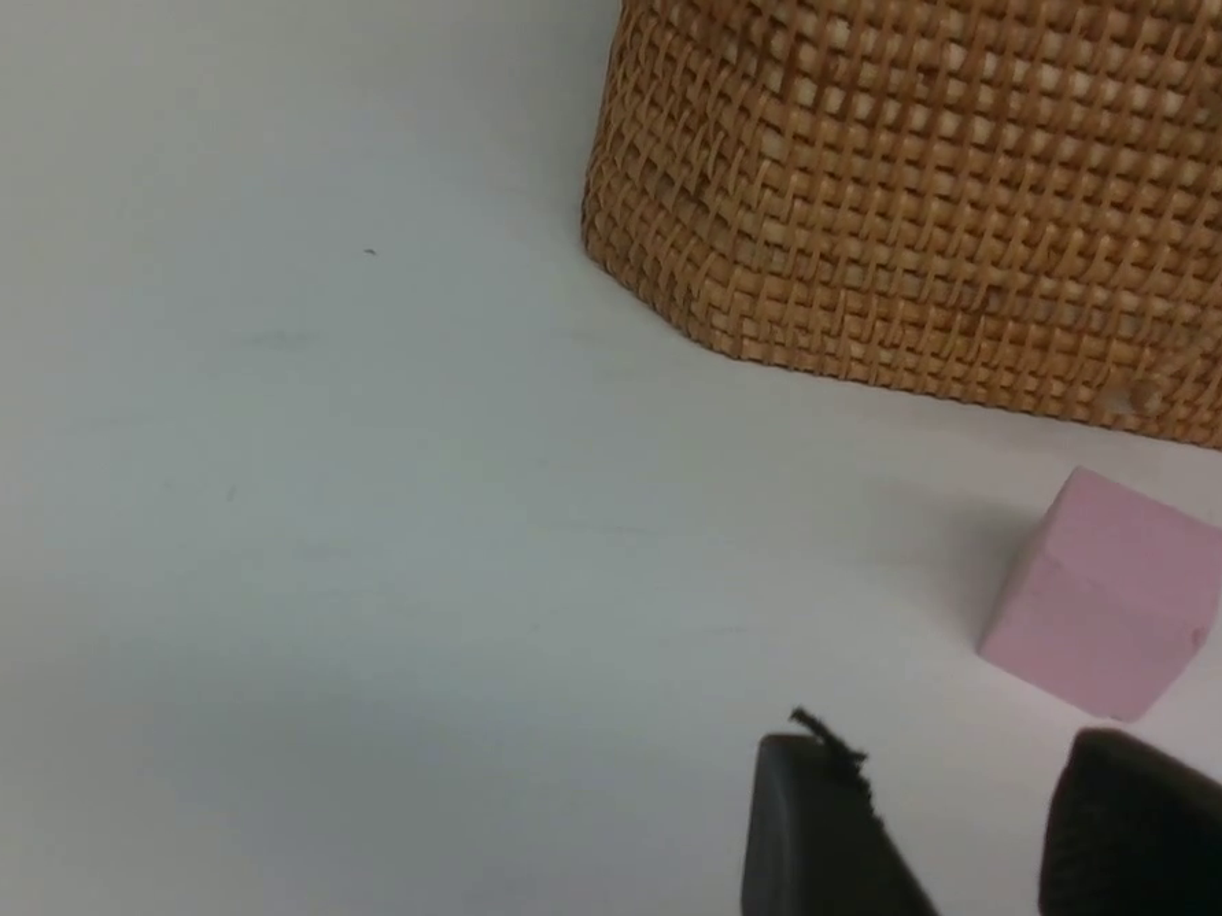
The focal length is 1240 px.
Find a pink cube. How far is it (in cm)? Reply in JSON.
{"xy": [1106, 591], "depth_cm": 25.3}
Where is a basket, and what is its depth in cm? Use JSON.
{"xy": [970, 192], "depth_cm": 29.8}
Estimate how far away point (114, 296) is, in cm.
32.1
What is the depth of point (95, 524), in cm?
26.6
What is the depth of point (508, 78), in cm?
43.7
